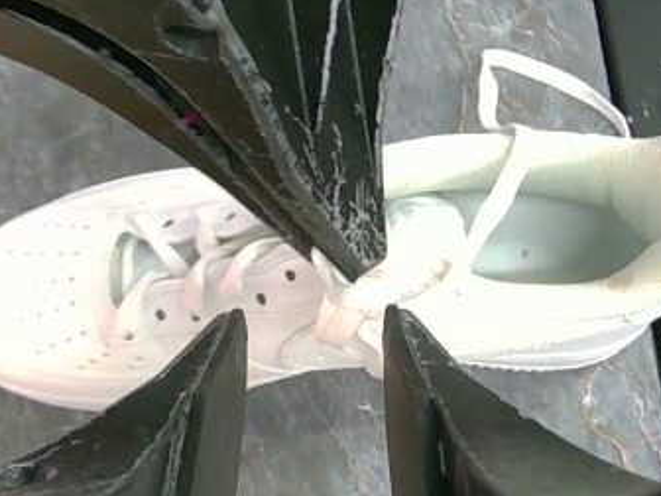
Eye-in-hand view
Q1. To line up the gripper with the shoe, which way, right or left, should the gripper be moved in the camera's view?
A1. right

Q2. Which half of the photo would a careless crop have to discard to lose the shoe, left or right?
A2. right

